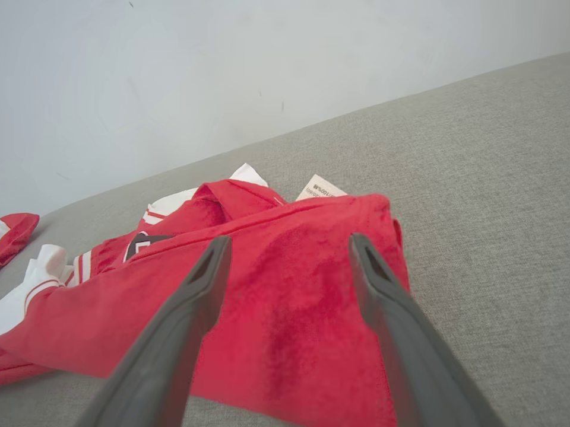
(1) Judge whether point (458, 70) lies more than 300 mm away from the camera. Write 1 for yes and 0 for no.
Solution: 1
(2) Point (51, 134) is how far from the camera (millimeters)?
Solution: 682
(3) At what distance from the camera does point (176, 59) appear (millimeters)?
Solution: 568
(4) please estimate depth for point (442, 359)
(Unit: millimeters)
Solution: 57
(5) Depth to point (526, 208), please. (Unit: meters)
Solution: 0.171
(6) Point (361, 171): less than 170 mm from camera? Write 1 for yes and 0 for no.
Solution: 0
